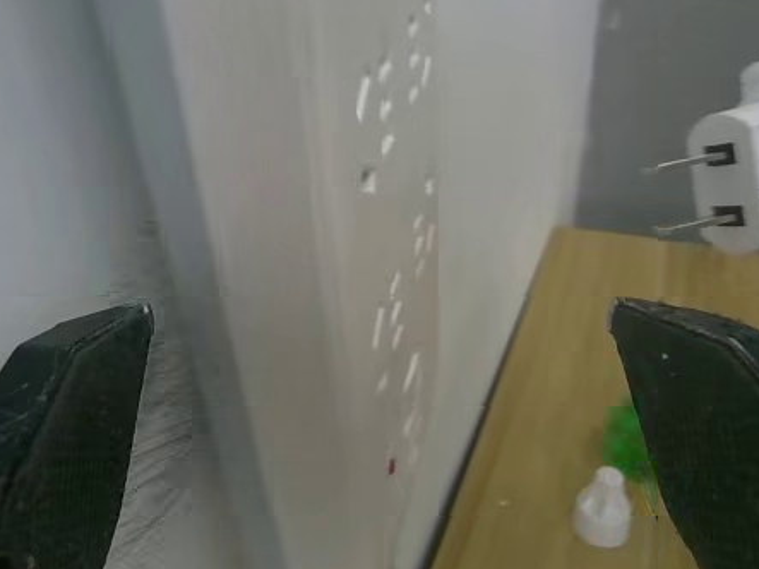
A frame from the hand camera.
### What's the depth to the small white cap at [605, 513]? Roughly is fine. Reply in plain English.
The estimated depth of the small white cap at [605, 513] from the camera is 32 centimeters.

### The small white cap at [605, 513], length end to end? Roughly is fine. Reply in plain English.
Tip to tip, the small white cap at [605, 513] measures about 4 centimeters.

